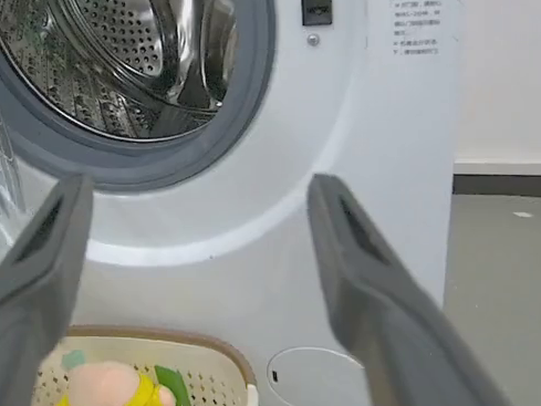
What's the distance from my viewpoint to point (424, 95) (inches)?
It's 16.2 in away.
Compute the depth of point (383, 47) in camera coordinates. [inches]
Maybe 15.6 in.
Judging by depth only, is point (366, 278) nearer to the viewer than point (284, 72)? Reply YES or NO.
YES
